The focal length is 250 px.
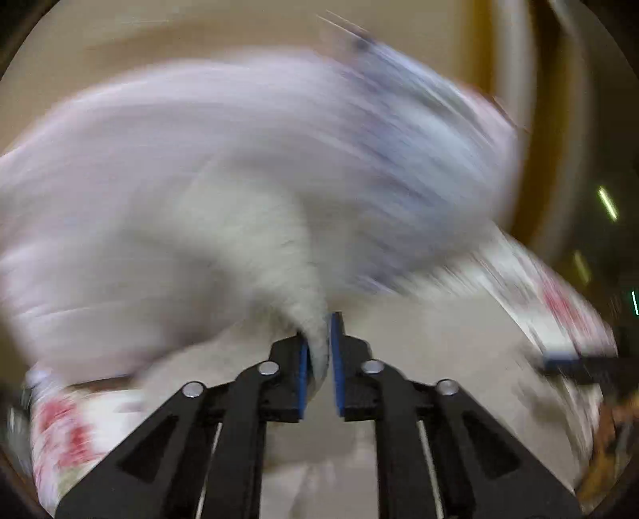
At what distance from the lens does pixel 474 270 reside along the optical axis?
1.243 feet

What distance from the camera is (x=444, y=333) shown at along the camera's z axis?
26.5 cm

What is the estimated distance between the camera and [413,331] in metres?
0.271

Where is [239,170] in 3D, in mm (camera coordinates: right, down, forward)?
(-66, -79, 195)

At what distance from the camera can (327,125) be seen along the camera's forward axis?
22.9 cm

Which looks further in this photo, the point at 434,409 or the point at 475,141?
the point at 475,141

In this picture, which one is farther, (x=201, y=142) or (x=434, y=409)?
(x=201, y=142)

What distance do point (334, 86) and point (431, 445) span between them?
29.7cm

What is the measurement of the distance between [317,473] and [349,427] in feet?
0.174

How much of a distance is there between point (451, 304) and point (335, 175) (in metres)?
0.235

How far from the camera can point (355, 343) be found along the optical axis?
0.094 metres

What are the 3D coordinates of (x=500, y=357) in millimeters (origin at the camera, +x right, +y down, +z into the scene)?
(231, 120, 227)

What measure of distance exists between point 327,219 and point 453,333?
209 millimetres

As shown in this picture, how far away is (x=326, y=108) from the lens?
222mm

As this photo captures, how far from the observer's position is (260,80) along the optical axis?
18.1cm

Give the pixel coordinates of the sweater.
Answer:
[295,272]

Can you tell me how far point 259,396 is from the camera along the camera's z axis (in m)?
0.066
